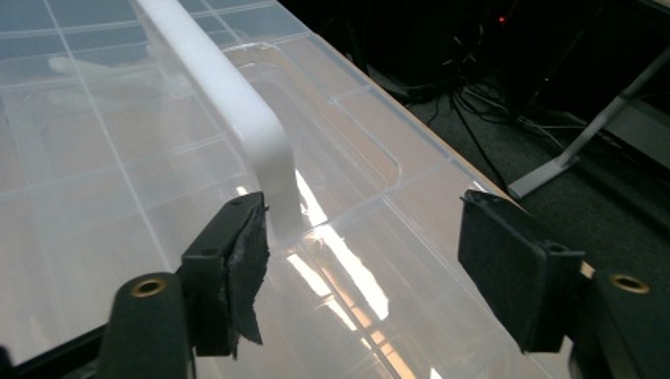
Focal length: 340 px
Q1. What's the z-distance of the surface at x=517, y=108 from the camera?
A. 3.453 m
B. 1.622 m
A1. B

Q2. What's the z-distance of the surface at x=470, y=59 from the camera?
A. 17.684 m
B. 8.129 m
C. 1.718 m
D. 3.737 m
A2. C

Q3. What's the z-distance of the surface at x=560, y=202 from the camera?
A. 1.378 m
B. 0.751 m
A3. A

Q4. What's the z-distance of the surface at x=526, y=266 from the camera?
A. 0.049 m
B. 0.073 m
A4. B

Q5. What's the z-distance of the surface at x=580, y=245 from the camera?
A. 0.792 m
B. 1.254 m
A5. B

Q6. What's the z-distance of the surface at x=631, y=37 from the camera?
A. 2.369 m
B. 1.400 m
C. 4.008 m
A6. B

